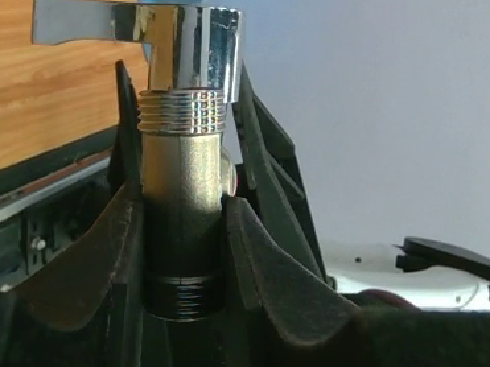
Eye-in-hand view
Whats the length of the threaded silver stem ~1.8 cm
